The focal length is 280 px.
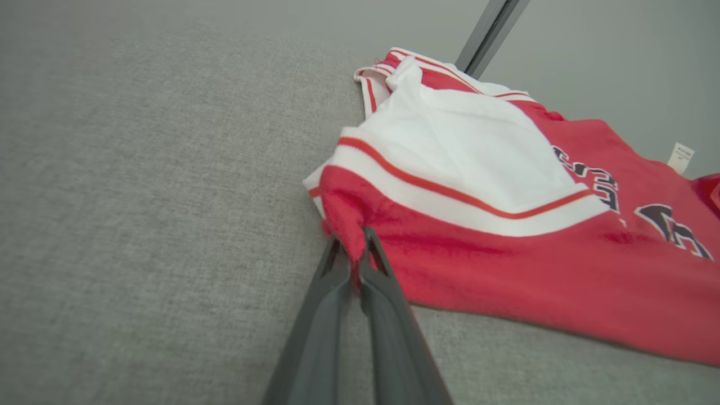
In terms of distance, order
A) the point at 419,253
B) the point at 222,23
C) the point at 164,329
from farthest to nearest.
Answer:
the point at 222,23
the point at 419,253
the point at 164,329

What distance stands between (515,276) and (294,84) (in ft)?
0.549

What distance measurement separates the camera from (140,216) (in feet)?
0.315

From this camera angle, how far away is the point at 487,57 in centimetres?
56.5

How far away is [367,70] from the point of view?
0.667 ft

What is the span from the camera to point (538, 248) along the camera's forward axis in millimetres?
129

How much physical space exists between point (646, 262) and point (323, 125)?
0.631 ft

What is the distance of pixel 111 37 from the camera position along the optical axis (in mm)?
160

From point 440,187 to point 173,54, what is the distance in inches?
7.07

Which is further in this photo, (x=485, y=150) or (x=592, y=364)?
(x=485, y=150)

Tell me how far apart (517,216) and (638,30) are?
2.255 ft

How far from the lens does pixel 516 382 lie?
0.099 metres

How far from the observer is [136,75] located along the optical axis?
0.467ft

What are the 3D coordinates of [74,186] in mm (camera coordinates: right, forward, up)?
(-105, 95, 10)

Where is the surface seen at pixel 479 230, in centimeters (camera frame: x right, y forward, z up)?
(5.0, 11.6, -0.7)

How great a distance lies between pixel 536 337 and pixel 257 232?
0.123m

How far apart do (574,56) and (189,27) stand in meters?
0.689

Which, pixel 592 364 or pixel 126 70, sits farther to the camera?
pixel 126 70

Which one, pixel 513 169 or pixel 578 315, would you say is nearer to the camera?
pixel 578 315

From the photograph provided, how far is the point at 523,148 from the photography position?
163mm

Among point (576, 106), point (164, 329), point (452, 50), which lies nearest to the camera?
point (164, 329)

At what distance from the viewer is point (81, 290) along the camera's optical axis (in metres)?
0.078

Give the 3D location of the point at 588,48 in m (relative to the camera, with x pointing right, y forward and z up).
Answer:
(0.459, 0.531, 0.336)
